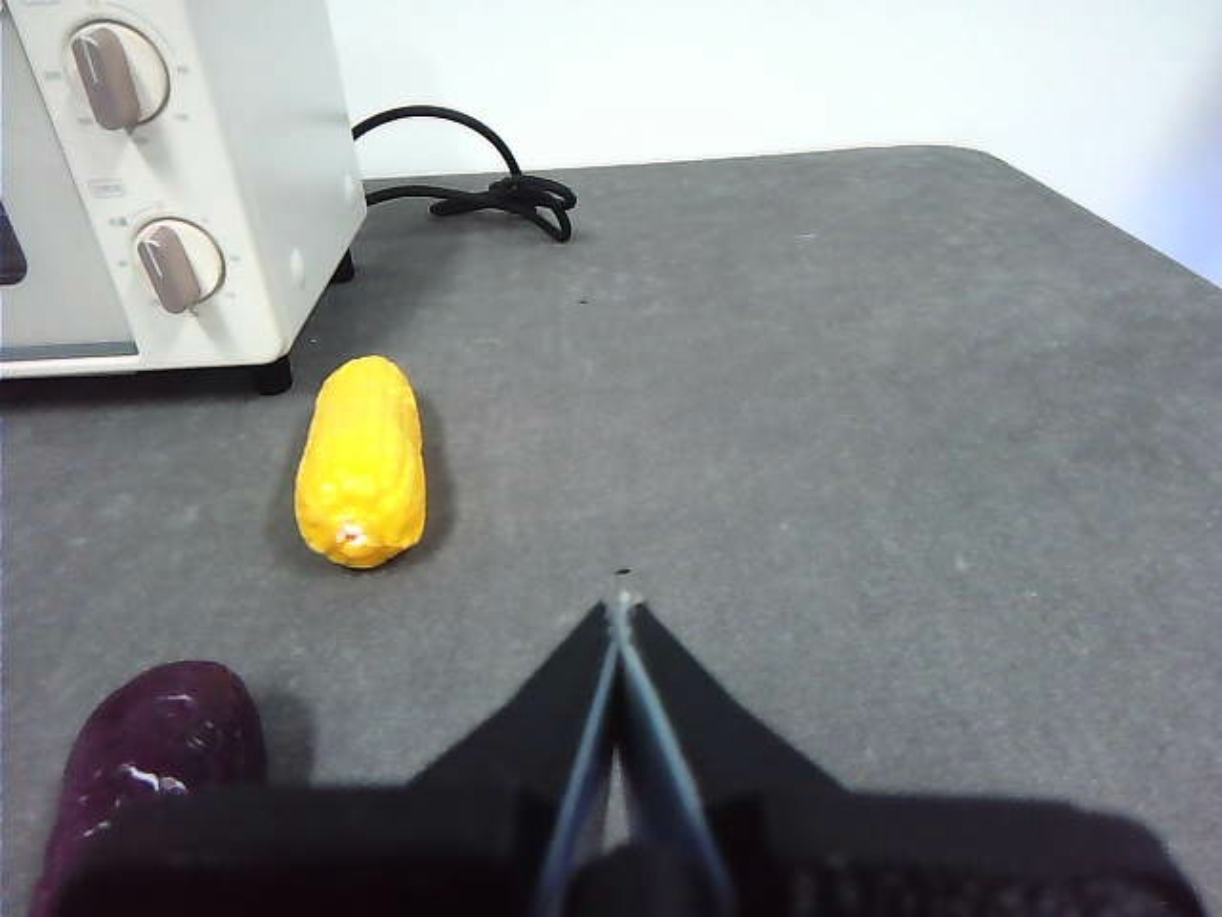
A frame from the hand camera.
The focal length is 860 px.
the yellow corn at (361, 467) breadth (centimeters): 4
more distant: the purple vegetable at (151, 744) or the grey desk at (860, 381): grey desk
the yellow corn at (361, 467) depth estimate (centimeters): 31
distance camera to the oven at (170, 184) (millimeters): 348
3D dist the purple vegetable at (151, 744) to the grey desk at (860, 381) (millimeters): 337
